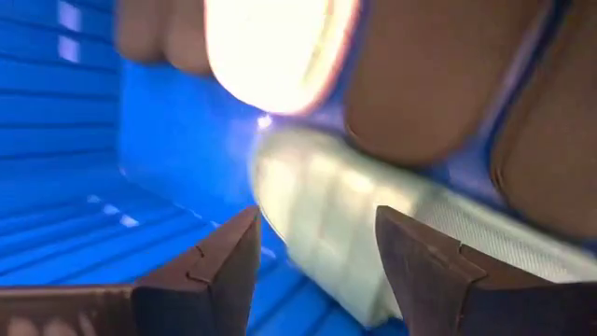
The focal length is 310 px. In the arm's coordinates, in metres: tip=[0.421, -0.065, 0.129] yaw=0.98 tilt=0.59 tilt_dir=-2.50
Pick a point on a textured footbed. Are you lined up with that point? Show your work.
Textured footbed: pixel (544, 162)
Where the gripper would land: (395, 174)
Gap right in the picture ≈ 0.074 m
Gap up in the picture ≈ 0.012 m
Picture right, in the arm's axes = (cos(yaw), sin(yaw)) = (cos(0.98), sin(0.98)) = (0.557, 0.830)
Picture up, in the arm's axes = (-sin(yaw), cos(yaw)) = (-0.830, 0.557)
Move = gap right * picture right + gap up * picture up = 0.074 * (0.557, 0.830) + 0.012 * (-0.830, 0.557) = (0.031, 0.068) m
New position = tip + move = (0.421, -0.065) + (0.031, 0.068) = (0.452, 0.003) m
Distance to move = sqrt(0.031^2 + 0.068^2) = 0.075 m
Lined up (within 0.02 m)? 0.075 >= 0.02, so no
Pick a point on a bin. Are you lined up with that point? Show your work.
Bin: pixel (127, 134)
Where the gripper would land: (395, 174)
Gap right in the picture ≈ -0.341 m
Gap up in the picture ≈ 0.009 m
Picture right, in the arm's axes = (cos(yaw), sin(yaw)) = (cos(0.98), sin(0.98)) = (0.557, 0.830)
Picture up, in the arm's axes = (-sin(yaw), cos(yaw)) = (-0.830, 0.557)
Move = gap right * picture right + gap up * picture up = -0.341 * (0.557, 0.830) + 0.009 * (-0.830, 0.557) = (-0.197, -0.278) m
New position = tip + move = (0.421, -0.065) + (-0.197, -0.278) = (0.224, -0.343) m
Distance to move = sqrt((-0.197)^2 + (-0.278)^2) = 0.341 m
Lined up (within 0.02 m)? 0.341 >= 0.02, so no
